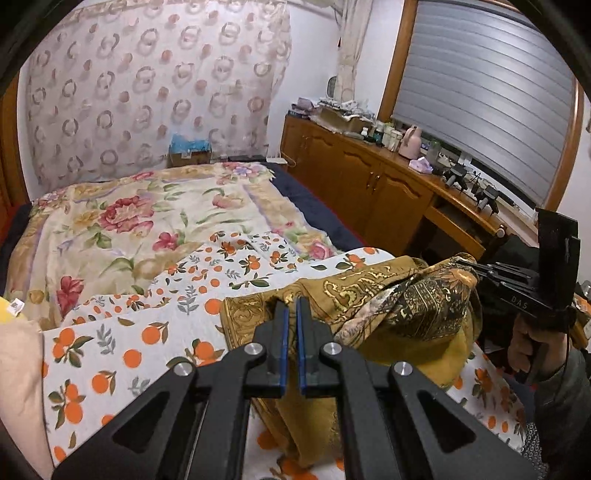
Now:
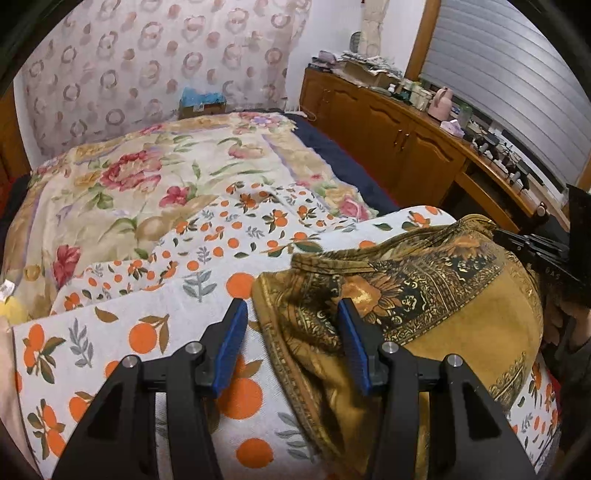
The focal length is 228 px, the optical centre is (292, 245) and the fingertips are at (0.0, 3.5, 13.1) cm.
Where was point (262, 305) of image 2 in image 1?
[224, 317]
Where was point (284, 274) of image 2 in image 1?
[239, 298]
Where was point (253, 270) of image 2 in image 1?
[222, 296]
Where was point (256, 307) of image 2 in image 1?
[222, 318]
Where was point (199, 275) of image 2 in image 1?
[188, 300]
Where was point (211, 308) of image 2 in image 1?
[194, 319]
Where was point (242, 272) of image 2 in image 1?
[215, 298]
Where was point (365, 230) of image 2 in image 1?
[303, 270]
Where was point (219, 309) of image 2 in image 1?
[200, 319]
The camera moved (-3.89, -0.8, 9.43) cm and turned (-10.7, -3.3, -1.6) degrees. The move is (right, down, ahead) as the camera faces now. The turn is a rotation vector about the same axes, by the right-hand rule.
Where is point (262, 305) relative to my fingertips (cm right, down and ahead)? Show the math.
In image 1: (224, 317)
Lens distortion: too large to triangulate
Depth ≈ 13.6 cm
Right of the camera ≈ -1.9 cm
Down from the camera ≈ 3.7 cm
Offset = (right, down, depth) − fingertips = (-1.9, 3.7, 13.6) − (0.0, 3.5, 13.1) = (-1.9, 0.2, 0.5) cm
Would closing now pinch that exact spot? yes
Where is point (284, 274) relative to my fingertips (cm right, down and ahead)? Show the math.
In image 1: (239, 298)
Lens distortion: too large to triangulate
Depth ≈ 15.2 cm
Right of the camera = (x − centre x) × depth ÷ focal length = (284 − 292) × 15.2 ÷ 228 = -0.5 cm
Down from the camera = (y − centre y) × depth ÷ focal length = (274 − 245) × 15.2 ÷ 228 = 1.9 cm
Offset = (right, down, depth) − fingertips = (-0.5, 1.9, 15.2) − (0.0, 3.5, 13.1) = (-0.5, -1.6, 2.1) cm
Would closing now pinch that exact spot? no
